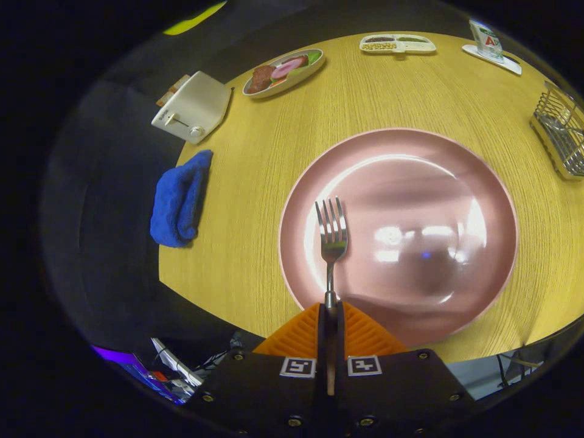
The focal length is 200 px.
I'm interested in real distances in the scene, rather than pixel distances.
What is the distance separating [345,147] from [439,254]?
137 mm

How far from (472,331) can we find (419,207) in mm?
143

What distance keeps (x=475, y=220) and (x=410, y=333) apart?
0.388 feet

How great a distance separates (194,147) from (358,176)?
1.509 feet

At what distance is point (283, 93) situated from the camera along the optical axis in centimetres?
30.7

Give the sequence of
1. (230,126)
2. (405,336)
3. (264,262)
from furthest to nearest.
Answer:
(230,126) > (264,262) > (405,336)

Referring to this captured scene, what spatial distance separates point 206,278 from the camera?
11.81 inches

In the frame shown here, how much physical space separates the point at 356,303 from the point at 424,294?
0.197ft

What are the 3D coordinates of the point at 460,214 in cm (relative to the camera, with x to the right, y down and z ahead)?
(13.2, -0.6, 11.8)

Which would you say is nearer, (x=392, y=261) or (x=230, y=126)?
(x=392, y=261)

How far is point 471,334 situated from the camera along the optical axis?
0.289ft

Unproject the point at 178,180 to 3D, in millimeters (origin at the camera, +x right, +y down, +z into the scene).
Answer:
(-200, -75, 300)

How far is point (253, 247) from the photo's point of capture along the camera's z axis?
0.813 feet

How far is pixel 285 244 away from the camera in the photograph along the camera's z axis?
0.188m

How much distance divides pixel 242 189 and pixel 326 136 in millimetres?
146

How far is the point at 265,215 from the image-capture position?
247 millimetres

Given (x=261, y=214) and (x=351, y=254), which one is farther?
(x=261, y=214)

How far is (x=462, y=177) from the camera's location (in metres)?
0.115

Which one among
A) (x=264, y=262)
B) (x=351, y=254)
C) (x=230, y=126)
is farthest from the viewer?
(x=230, y=126)

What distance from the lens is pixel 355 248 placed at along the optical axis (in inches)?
6.57

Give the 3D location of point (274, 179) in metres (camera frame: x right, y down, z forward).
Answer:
(-0.025, -0.059, 0.255)

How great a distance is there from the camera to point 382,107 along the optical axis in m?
0.190
